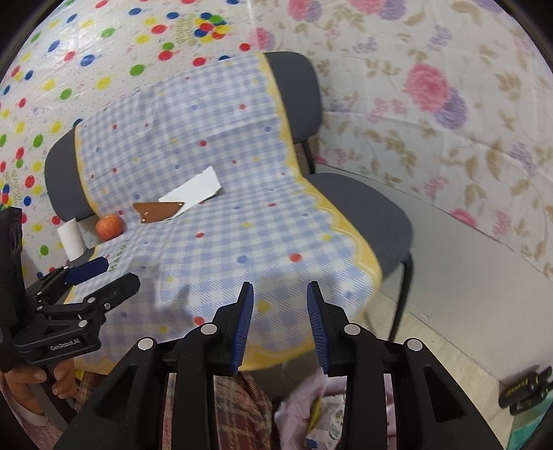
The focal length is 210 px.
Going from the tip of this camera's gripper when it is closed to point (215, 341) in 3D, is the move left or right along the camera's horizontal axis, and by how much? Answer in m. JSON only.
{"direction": "left", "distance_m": 0.026}

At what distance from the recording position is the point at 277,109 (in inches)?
17.92

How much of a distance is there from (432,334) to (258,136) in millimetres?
816

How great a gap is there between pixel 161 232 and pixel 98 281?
0.570ft

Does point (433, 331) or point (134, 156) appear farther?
point (433, 331)

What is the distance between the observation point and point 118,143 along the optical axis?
38.3 cm

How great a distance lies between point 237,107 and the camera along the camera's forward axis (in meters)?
0.44

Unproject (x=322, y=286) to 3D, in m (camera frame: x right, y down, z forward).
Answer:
(0.051, 0.059, 0.241)

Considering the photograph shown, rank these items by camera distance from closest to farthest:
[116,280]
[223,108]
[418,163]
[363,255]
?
[116,280] → [363,255] → [418,163] → [223,108]

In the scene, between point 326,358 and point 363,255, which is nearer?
point 326,358

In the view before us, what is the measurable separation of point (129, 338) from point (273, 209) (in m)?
0.33

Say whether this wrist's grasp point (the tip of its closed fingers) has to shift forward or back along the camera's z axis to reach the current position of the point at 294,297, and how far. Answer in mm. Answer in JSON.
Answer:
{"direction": "forward", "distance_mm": 107}

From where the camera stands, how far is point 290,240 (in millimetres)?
308

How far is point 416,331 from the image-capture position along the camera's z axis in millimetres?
559

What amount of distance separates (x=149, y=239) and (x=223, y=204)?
17.6 centimetres

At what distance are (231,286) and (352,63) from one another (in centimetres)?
58.1

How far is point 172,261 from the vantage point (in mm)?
296

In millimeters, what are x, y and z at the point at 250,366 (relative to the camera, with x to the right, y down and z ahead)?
(-33, 154, 216)

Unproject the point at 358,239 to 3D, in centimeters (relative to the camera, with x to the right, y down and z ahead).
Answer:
(11.0, 0.6, 27.8)

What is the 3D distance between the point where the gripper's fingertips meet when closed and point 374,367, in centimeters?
8.1

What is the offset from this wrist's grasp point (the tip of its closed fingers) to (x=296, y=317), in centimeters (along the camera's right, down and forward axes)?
(1.8, 5.6, 9.9)

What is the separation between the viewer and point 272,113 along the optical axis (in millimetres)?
457

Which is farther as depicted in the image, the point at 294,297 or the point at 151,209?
the point at 151,209

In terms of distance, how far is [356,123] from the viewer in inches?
19.67

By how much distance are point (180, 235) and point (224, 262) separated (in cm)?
12.9

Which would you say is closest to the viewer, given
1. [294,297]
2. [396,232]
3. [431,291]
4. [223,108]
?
[294,297]

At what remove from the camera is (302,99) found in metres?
0.45
